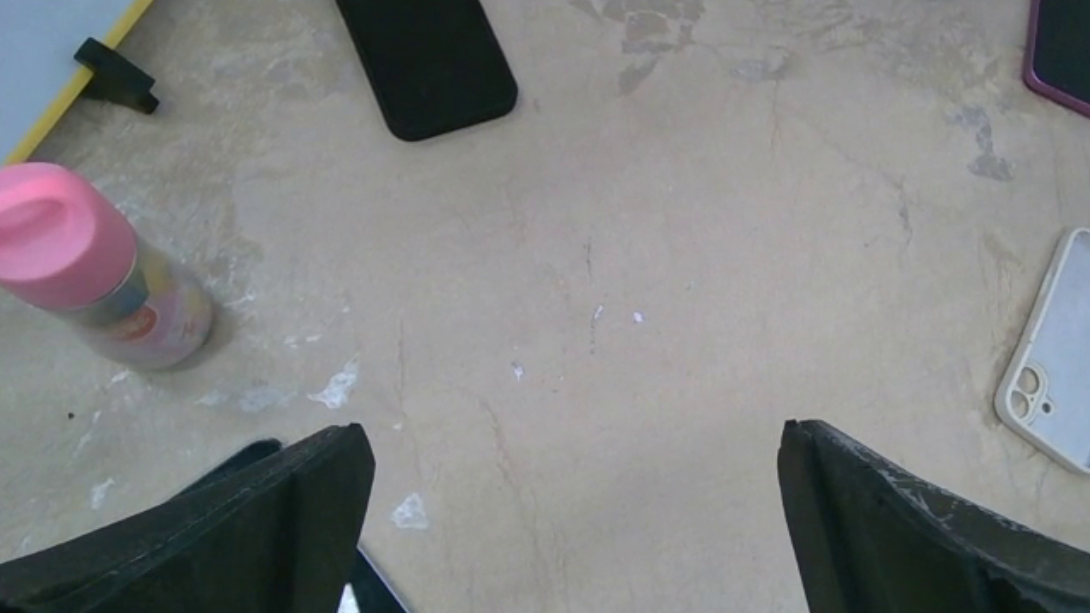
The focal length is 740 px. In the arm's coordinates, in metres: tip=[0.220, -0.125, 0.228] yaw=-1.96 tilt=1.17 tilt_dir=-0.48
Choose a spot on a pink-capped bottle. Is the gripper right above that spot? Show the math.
Pink-capped bottle: at (38, 233)
Going straight down, the gripper lands at: (503, 510)
Offset right in the picture ≈ -0.156 m
Offset up in the picture ≈ 0.072 m
Picture right, in the arm's axes = (cos(yaw), sin(yaw)) = (cos(-1.96), sin(-1.96)) = (-0.379, -0.925)
Picture up, in the arm's axes = (-sin(yaw), cos(yaw)) = (0.925, -0.379)
Move = offset right * picture right + offset up * picture up = -0.156 * (-0.379, -0.925) + 0.072 * (0.925, -0.379) = (0.126, 0.117) m
Goal = tip + move = (0.220, -0.125) + (0.126, 0.117) = (0.346, -0.008) m
Length of the move = sqrt(0.126^2 + 0.117^2) = 0.172 m
Lined up (within 0.02 m)? 0.172 >= 0.02, so no
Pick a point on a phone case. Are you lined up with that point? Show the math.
Phone case: at (1075, 369)
Going straight down, the gripper lands at: (503, 510)
Offset right in the picture ≈ 0.341 m
Offset up in the picture ≈ 0.086 m
Picture right, in the arm's axes = (cos(yaw), sin(yaw)) = (cos(-1.96), sin(-1.96)) = (-0.379, -0.925)
Picture up, in the arm's axes = (-sin(yaw), cos(yaw)) = (0.925, -0.379)
Move = offset right * picture right + offset up * picture up = 0.341 * (-0.379, -0.925) + 0.086 * (0.925, -0.379) = (-0.050, -0.348) m
Goal = tip + move = (0.220, -0.125) + (-0.050, -0.348) = (0.170, -0.473) m
Length of the move = sqrt((-0.050)^2 + (-0.348)^2) = 0.352 m
Lined up (within 0.02 m)? 0.352 >= 0.02, so no
